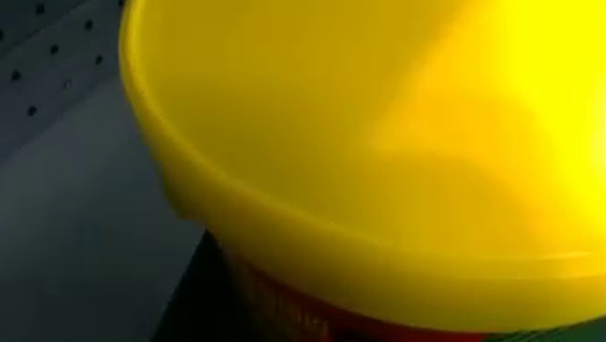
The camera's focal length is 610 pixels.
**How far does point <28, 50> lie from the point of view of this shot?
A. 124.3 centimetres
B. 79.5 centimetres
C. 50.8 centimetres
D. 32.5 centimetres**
D.

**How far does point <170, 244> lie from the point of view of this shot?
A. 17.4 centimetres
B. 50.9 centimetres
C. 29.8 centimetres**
C.

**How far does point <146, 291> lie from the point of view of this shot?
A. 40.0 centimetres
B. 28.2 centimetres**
B.

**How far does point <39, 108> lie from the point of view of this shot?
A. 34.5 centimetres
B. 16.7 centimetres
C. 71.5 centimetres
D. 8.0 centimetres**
A.

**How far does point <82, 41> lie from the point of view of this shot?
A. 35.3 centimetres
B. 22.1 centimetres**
A.

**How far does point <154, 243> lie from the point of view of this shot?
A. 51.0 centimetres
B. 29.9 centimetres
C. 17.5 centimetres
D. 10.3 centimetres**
B.

